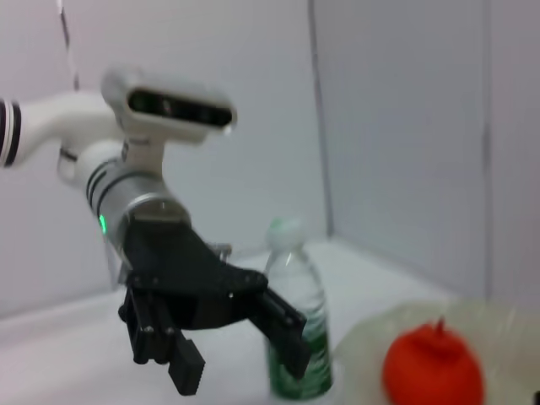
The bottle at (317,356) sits 44.0cm from the camera.
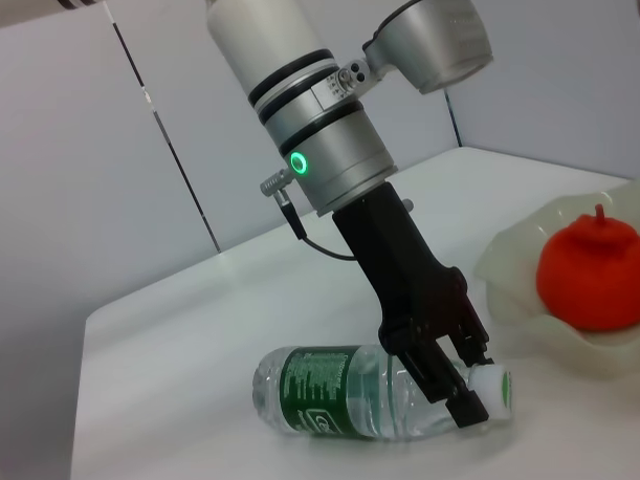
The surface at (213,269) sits 86.1cm from the camera.
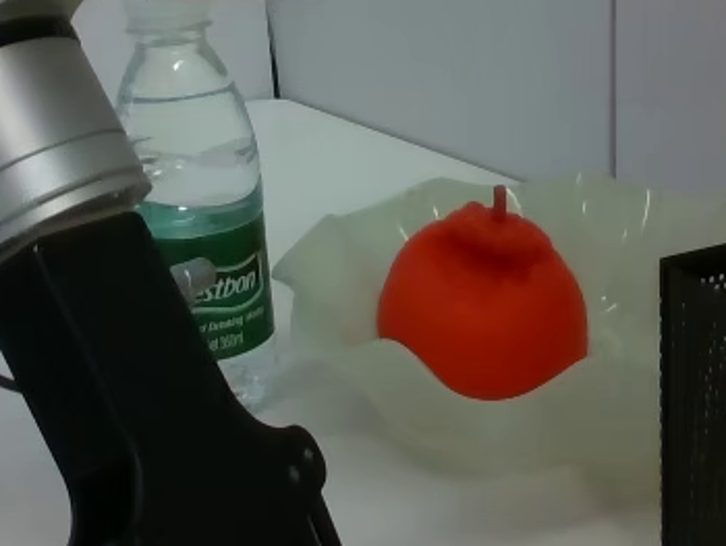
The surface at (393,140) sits 89.9cm from the camera.
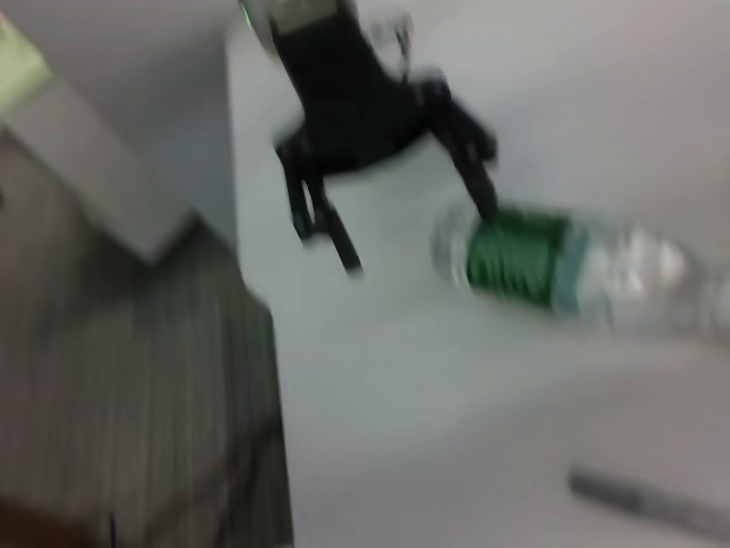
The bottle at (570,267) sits 37.1cm from the camera.
